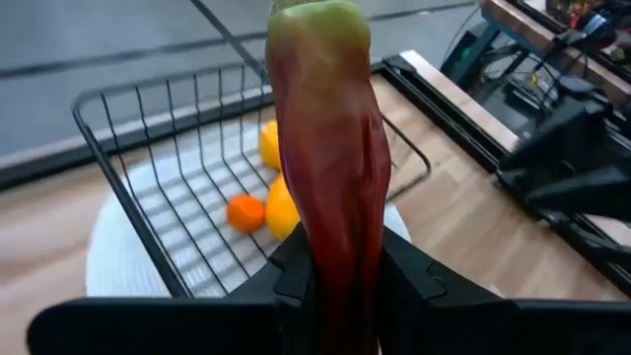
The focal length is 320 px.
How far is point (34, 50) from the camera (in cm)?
148.0
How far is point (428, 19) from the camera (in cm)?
305.2
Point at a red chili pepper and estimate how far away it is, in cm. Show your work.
Pixel: (330, 148)
Endpoints: (287, 184), (389, 167)
Size in the image = √((389 − 287)² + (184 − 167)²) = 103 px
True size ≈ 2.7 cm
Distance from the camera = focal length × true size ÷ size in the image = 320 × 2.7 ÷ 103 = 8.4 cm
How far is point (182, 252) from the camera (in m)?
0.337
